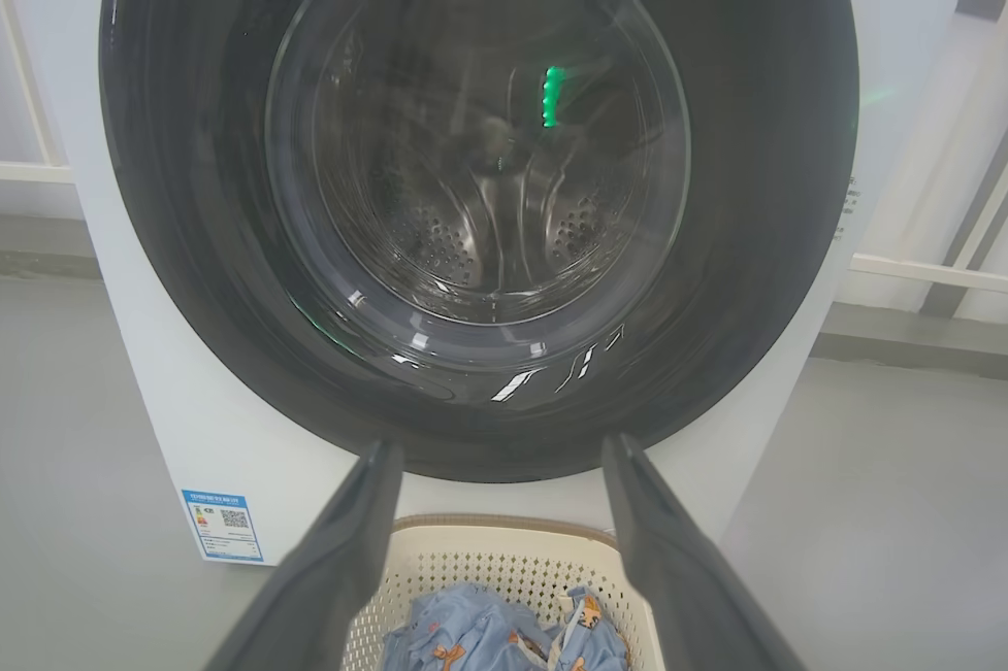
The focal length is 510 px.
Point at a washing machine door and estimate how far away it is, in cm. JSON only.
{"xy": [765, 257], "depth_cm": 33.7}
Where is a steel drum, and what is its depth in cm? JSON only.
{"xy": [495, 238], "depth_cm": 41.8}
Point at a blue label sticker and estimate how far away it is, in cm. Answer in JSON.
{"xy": [220, 519], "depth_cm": 52.1}
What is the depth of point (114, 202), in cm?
35.8
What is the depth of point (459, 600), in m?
0.452
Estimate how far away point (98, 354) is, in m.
0.905
